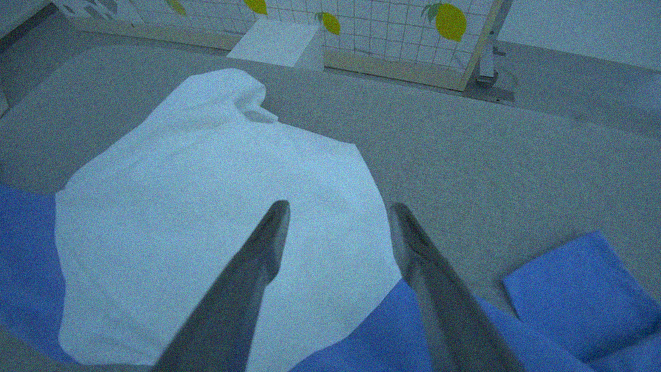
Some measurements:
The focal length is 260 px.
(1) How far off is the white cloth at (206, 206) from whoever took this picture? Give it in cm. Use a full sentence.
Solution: As far as I can tell, the white cloth at (206, 206) is 21.3 centimetres from the camera.
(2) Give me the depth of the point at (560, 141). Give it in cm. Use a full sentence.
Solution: Looking through the camera, the point at (560, 141) is about 26.7 centimetres away.
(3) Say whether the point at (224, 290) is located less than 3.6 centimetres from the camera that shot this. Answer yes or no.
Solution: no
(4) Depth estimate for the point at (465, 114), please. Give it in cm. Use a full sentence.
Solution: Looking through the camera, the point at (465, 114) is about 29.4 centimetres away.
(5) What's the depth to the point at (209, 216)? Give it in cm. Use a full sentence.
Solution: The point at (209, 216) lies at roughly 21.3 centimetres from the camera.
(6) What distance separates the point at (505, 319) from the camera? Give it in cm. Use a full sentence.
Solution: The distance from the camera to the point at (505, 319) is 16.3 centimetres.
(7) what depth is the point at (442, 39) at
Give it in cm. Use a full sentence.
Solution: The camera is separated from the point at (442, 39) by 69.8 centimetres.
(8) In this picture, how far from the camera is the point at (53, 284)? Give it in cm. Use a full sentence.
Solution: In camera coordinates, the point at (53, 284) has a depth of 21.1 centimetres.
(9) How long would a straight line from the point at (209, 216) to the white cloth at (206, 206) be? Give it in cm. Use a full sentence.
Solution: The straight-line distance between the point at (209, 216) and the white cloth at (206, 206) is 0.8 centimetres.
